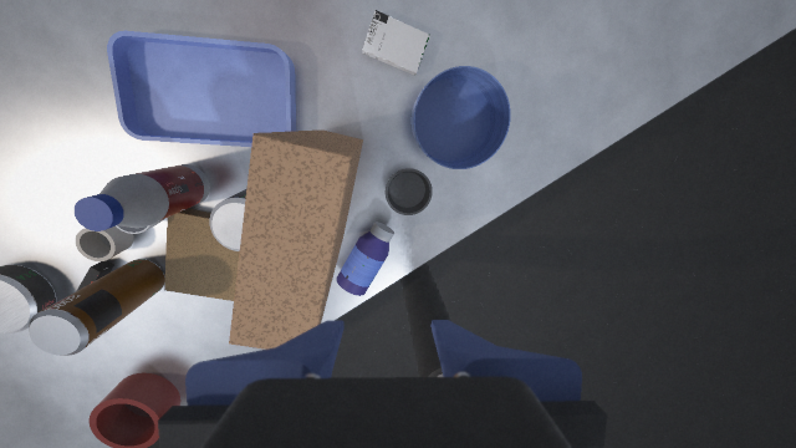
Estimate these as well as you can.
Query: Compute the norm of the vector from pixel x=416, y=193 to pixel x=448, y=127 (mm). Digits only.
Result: 94
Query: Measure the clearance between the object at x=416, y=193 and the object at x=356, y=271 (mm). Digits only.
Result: 25
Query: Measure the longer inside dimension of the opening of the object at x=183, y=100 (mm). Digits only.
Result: 178
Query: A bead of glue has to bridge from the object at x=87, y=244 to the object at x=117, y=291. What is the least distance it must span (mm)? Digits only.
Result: 15
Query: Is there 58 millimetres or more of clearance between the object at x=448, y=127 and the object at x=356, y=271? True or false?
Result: true
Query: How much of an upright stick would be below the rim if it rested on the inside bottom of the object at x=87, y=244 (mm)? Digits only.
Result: 29
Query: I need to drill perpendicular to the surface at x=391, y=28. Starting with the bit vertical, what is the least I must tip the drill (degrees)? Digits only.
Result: 0
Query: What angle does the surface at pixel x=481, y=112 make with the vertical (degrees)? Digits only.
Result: 90
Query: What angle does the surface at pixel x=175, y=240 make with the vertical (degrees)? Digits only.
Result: 90
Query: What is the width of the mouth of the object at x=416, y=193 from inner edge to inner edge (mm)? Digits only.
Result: 55
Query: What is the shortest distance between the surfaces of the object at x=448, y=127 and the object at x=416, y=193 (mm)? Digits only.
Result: 20
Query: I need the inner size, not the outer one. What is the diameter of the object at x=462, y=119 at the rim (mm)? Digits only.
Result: 108
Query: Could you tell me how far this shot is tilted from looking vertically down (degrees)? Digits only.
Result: 17
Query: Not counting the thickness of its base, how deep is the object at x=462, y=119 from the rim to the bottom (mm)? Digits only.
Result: 52
